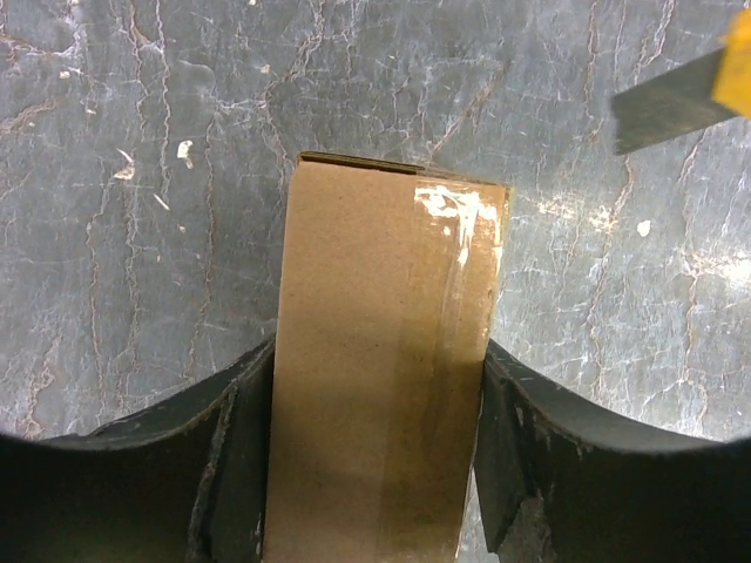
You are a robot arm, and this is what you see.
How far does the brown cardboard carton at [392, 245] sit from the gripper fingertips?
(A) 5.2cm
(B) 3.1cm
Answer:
(A) 5.2cm
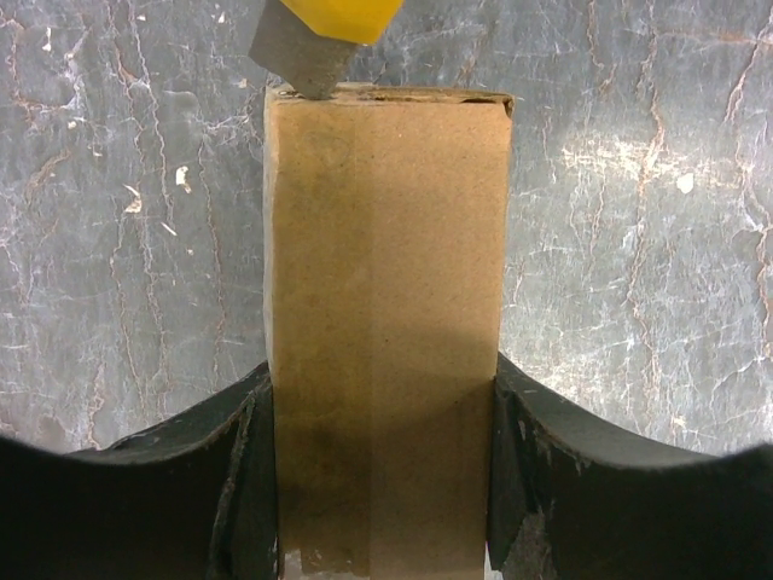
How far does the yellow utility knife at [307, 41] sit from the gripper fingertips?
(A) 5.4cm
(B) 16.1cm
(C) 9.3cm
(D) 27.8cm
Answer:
(C) 9.3cm
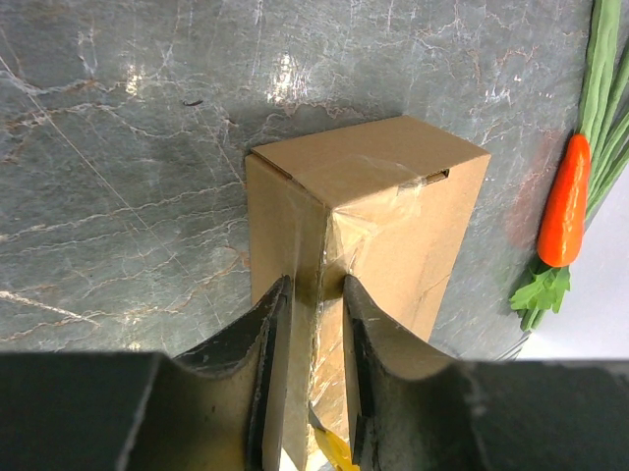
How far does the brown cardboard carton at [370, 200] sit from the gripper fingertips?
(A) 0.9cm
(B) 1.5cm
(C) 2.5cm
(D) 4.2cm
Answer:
(D) 4.2cm
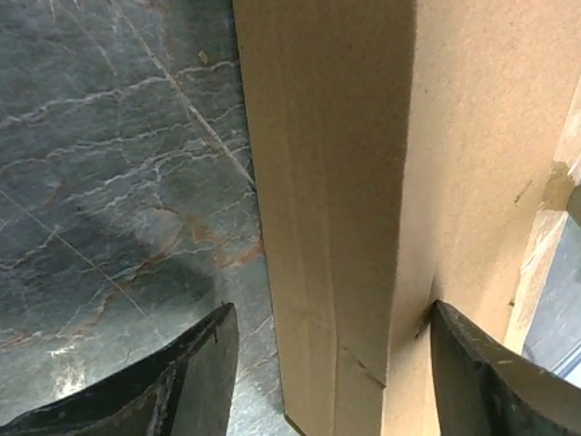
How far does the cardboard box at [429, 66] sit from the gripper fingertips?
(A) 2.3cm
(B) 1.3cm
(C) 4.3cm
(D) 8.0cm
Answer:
(D) 8.0cm
